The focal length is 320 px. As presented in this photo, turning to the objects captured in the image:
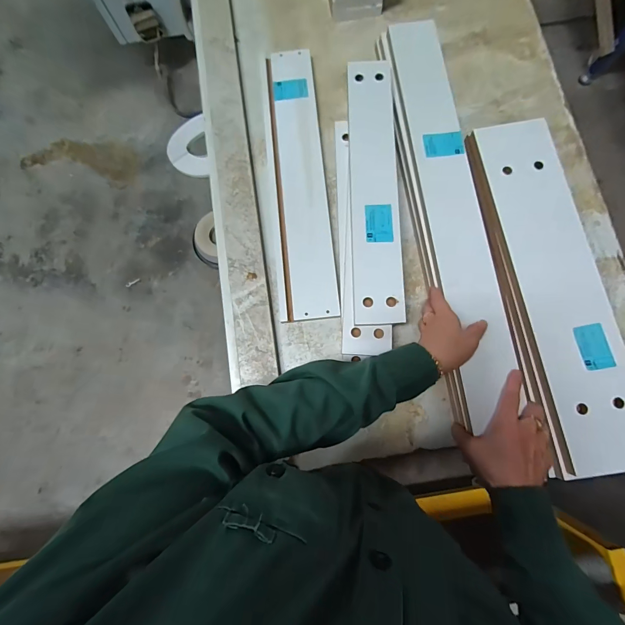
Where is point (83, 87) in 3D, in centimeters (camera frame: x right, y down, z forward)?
(-118.1, -115.9, 164.4)

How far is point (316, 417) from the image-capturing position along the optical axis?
12.48 inches

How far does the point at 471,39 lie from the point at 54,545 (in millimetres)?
886

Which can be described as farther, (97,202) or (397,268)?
(97,202)

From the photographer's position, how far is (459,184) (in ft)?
1.586

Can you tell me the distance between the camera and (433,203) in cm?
51.2

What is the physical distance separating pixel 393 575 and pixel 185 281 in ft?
4.829

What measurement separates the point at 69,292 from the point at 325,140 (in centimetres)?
154.7

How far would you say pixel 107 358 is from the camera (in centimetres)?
144.8

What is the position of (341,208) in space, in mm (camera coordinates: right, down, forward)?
(47, -168, 515)

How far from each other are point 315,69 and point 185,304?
114.9 centimetres

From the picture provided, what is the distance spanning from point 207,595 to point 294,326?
0.363m

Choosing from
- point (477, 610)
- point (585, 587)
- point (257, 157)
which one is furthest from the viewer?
point (257, 157)

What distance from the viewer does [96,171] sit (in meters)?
1.660

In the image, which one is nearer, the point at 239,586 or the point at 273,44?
the point at 239,586

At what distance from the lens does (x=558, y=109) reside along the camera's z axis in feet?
1.816

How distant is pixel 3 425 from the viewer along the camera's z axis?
1420mm

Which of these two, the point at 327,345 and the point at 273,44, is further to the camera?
the point at 273,44

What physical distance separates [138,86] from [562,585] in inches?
93.63

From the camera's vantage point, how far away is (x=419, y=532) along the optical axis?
0.282 metres

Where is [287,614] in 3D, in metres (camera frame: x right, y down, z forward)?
(-0.014, 0.161, 0.171)

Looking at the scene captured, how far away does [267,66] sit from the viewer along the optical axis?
57.7 cm

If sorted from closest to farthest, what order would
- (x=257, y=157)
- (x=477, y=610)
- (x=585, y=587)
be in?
1. (x=477, y=610)
2. (x=585, y=587)
3. (x=257, y=157)
